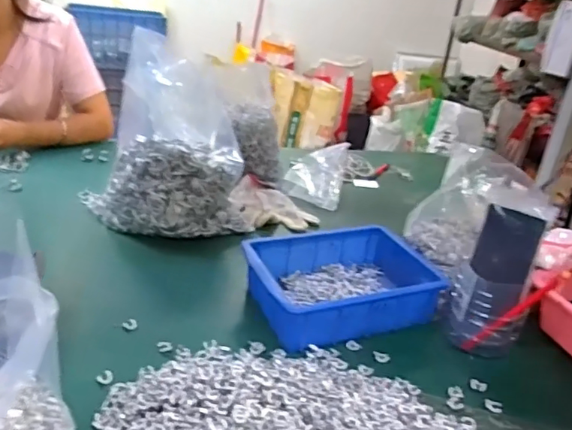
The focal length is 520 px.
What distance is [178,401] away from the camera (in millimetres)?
504

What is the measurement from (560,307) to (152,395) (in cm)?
49.0

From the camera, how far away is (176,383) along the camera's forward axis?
0.52m

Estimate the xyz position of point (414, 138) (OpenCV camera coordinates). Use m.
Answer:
(0.592, -0.350, 2.374)

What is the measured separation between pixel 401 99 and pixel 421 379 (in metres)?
2.32

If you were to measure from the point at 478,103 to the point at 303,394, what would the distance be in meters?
2.50

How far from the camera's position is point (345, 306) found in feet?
2.06

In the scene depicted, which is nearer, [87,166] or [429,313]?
[429,313]

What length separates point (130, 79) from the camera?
843 mm

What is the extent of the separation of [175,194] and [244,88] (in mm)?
333

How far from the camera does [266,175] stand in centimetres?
104.9

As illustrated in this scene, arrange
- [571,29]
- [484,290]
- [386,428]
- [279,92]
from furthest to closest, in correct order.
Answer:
[279,92] → [571,29] → [484,290] → [386,428]

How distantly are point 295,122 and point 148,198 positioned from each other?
1670 mm

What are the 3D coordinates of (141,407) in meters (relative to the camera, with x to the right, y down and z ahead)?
(-0.142, 0.189, 0.508)

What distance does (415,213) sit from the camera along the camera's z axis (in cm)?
75.4

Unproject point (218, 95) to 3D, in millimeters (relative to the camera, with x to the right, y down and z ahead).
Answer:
(-135, -237, 1029)

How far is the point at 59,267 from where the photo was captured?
0.91 meters

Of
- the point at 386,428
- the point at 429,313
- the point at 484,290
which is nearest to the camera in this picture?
the point at 386,428

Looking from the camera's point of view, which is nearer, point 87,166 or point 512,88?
point 87,166

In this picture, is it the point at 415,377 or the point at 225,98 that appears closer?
the point at 415,377

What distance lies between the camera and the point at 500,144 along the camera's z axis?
2.21 m

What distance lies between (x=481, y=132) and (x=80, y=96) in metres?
1.63

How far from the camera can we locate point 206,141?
0.89 meters
